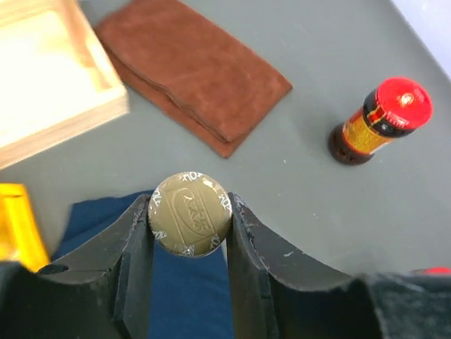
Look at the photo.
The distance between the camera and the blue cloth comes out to 365 millimeters.
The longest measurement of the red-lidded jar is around 139 millimeters.
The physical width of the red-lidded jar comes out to 58 millimeters.
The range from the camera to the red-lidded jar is 394 millimeters.
